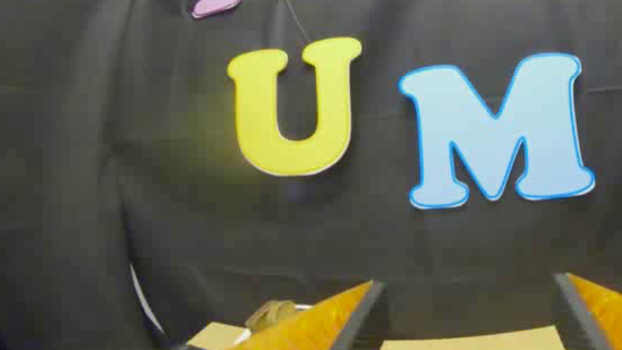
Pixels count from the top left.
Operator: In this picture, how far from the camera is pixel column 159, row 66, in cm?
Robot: The camera is 100.1 cm from pixel column 159, row 66.
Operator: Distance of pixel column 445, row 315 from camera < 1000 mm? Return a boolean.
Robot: true
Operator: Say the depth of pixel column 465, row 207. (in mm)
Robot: Its depth is about 698 mm.
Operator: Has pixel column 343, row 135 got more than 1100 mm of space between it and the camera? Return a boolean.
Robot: false
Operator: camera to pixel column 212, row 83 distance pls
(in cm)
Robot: Roughly 92.3 cm.
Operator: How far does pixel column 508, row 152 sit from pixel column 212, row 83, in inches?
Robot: They're about 29.7 in apart.
